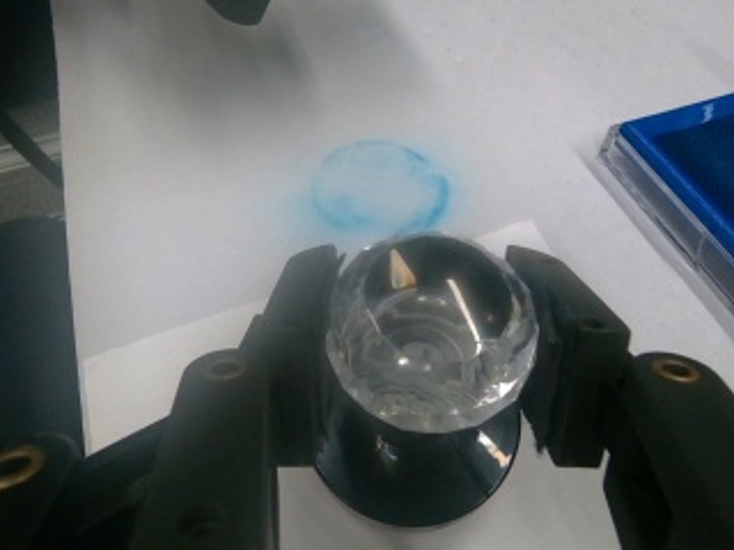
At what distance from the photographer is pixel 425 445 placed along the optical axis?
3.73 inches

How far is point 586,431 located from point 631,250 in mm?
103

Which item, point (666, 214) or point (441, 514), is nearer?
point (441, 514)

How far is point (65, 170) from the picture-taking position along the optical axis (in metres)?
0.18

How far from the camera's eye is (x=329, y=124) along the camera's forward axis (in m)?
0.20

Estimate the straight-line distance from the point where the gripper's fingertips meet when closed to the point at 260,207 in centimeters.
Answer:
8.5

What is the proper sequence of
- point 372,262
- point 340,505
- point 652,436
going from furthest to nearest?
point 340,505, point 372,262, point 652,436

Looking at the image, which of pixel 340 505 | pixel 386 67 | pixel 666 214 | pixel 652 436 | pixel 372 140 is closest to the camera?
pixel 652 436

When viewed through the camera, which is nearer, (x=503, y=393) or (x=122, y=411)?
(x=503, y=393)

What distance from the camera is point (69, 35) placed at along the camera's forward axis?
22.9cm

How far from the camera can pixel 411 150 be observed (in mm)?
188

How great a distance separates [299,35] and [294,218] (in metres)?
0.11

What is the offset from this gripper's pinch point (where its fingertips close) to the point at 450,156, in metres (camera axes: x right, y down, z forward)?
(0.020, -0.053, 0.074)

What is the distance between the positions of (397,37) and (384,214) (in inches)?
4.09

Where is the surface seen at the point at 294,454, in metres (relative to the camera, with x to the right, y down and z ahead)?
(-0.012, 0.030, 0.083)

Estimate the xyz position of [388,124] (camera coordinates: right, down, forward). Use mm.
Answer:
(9, -59, 195)

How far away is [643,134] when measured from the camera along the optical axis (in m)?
0.17

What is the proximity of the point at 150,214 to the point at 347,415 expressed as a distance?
0.11m

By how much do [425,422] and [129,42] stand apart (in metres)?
0.23

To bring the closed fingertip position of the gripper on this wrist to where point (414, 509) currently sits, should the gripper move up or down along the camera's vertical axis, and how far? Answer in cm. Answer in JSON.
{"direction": "down", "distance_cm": 3.6}

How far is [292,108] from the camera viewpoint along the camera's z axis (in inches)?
7.92

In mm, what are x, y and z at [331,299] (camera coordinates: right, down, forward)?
(-6, 4, 91)

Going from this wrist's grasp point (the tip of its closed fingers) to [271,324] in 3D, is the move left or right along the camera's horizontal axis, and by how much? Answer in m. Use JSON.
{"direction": "left", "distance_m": 0.027}

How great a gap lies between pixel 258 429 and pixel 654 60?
23.9 cm

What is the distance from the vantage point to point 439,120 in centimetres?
19.7

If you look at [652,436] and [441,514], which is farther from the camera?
[441,514]

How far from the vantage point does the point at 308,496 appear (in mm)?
124
